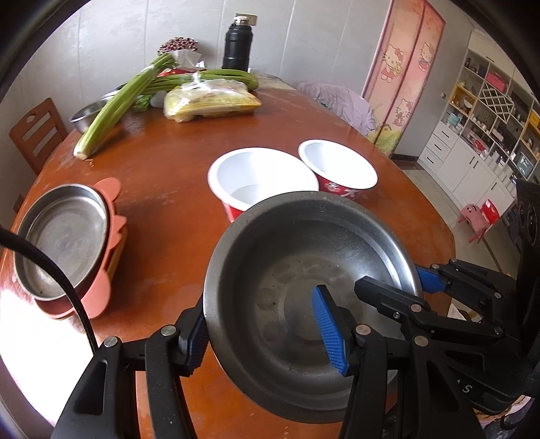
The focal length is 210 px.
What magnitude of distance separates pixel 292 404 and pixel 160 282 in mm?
152

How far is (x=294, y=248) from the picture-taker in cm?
14.8

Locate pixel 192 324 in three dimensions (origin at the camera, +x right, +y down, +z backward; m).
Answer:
(-0.033, 0.039, -0.081)

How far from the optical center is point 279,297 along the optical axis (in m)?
0.137

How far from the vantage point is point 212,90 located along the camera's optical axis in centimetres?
37.0

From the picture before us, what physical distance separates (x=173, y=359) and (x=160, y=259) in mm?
142

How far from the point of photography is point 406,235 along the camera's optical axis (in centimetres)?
26.0

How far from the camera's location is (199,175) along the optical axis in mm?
268

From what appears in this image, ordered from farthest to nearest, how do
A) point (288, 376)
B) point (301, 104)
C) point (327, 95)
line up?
point (327, 95)
point (301, 104)
point (288, 376)

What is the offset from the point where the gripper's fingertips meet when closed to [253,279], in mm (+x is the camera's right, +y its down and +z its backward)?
(-9, -7, -1)

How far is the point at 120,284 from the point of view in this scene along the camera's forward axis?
0.160 m

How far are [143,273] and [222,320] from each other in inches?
5.04

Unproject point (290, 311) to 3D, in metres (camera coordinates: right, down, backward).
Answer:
(0.016, 0.051, -0.134)

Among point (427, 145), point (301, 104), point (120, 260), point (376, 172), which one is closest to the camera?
point (120, 260)

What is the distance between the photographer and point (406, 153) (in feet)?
6.985

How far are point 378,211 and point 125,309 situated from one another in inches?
13.35

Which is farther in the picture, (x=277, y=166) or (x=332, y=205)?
(x=277, y=166)

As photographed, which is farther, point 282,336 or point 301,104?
point 301,104

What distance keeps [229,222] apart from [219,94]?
33.8 centimetres

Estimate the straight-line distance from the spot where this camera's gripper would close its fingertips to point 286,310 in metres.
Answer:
0.021

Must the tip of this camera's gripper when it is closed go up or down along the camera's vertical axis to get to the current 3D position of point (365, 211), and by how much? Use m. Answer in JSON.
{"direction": "up", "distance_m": 0.053}

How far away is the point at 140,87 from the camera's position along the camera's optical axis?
1.080 feet

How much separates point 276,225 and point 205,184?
0.162 m

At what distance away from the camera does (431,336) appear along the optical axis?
7.1cm

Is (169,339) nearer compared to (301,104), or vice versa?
(169,339)

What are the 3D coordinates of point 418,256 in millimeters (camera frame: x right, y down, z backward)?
(215, 30, -239)

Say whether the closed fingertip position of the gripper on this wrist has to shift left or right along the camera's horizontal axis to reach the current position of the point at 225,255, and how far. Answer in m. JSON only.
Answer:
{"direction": "left", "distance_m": 0.021}
